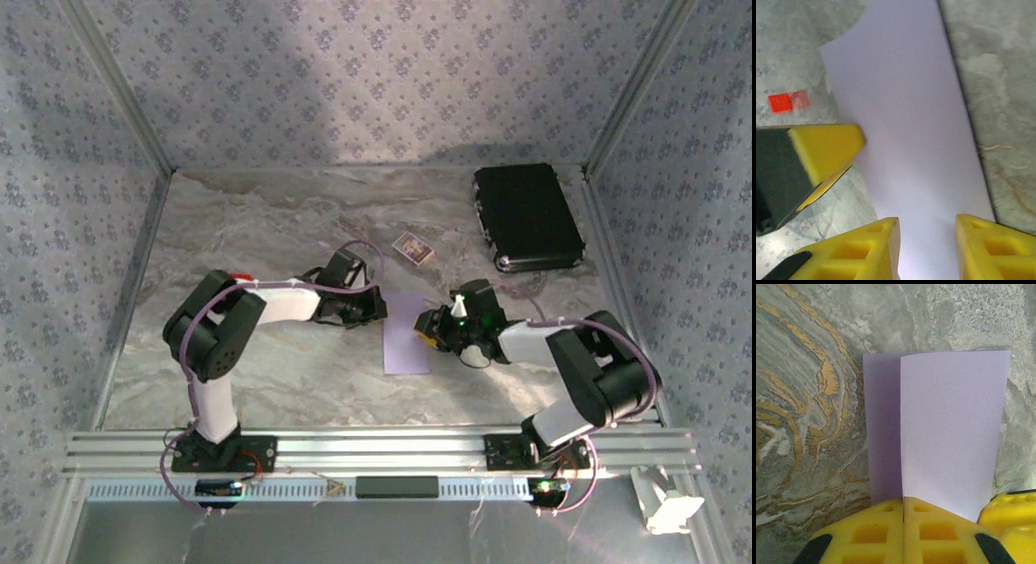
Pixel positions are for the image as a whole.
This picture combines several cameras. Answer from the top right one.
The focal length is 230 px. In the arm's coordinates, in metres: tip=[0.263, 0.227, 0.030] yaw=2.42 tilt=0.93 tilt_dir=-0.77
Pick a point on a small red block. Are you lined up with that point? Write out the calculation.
Small red block: pixel (779, 102)
Spot straight below the gripper: (954, 211)
Offset right in the image ≈ -0.404 m
Offset up in the image ≈ -0.021 m (as if seen from straight overhead; perspective puts the point's pixel above the landing spot)
Image right, in the arm's axes = (cos(yaw), sin(yaw)) = (cos(2.42), sin(2.42)) = (-0.751, 0.661)
Image up, in the arm's axes = (-sin(yaw), cos(yaw)) = (-0.661, -0.751)
Move = offset right × image right + offset up × image up = -0.404 × (-0.751, 0.661) + (-0.021) × (-0.661, -0.751) = (0.317, -0.251) m
Goal = tip + move = (0.263, 0.227) + (0.317, -0.251) = (0.580, -0.024) m
Length of the move = √(0.317² + (-0.251)²) = 0.404 m
Lined up (within 0.02 m)? 0.404 ≥ 0.02, so no
